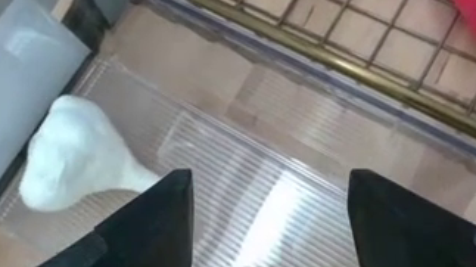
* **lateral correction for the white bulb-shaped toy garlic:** Left.
